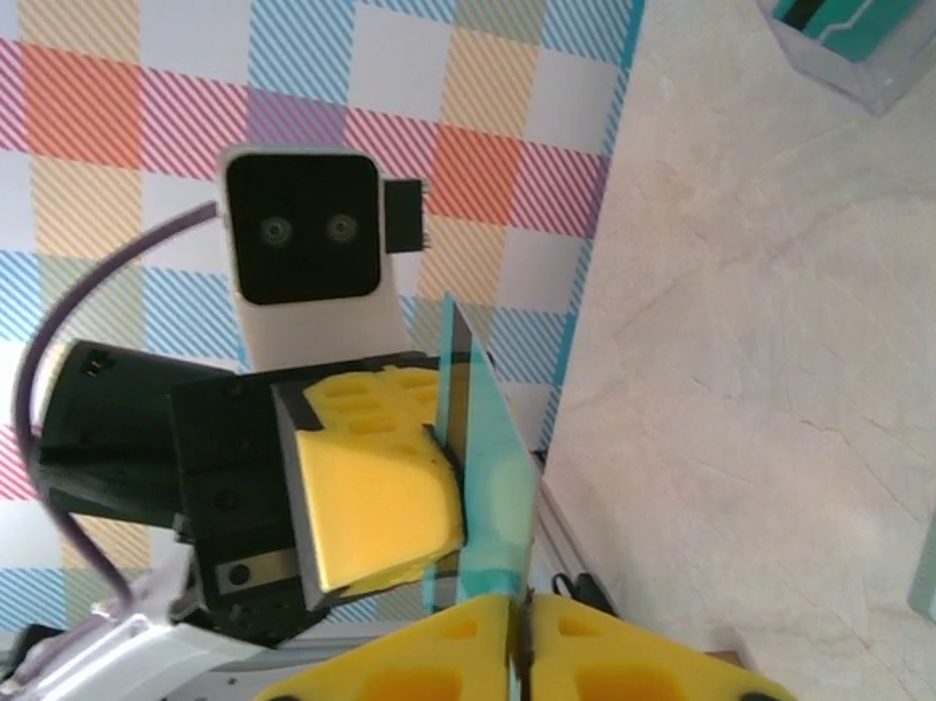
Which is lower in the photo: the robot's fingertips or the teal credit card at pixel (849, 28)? The robot's fingertips.
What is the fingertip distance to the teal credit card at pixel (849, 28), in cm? 33.8 centimetres.
